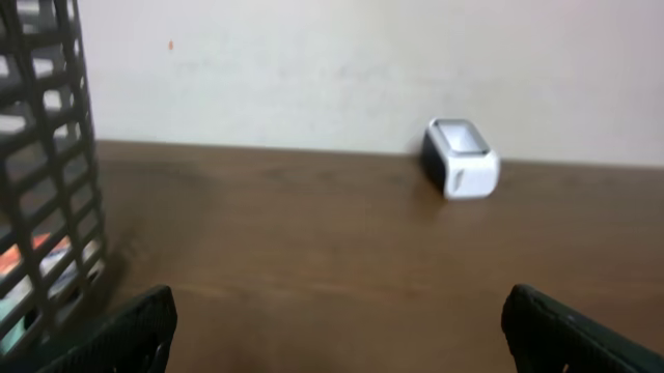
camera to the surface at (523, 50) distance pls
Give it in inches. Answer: Somewhere near 22.1 in.
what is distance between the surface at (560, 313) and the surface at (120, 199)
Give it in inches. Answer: About 19.3 in, straight-line.
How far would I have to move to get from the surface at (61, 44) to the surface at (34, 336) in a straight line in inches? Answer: Just about 7.4 in.
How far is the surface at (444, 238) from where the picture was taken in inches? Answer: I'd say 16.7 in.
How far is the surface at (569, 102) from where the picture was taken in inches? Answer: It's 24.1 in away.
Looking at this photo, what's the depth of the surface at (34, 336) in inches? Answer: About 8.6 in from the camera.
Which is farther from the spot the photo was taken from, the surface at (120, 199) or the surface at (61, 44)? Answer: The surface at (120, 199) is further.
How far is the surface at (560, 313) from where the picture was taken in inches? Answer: Approximately 2.9 in.
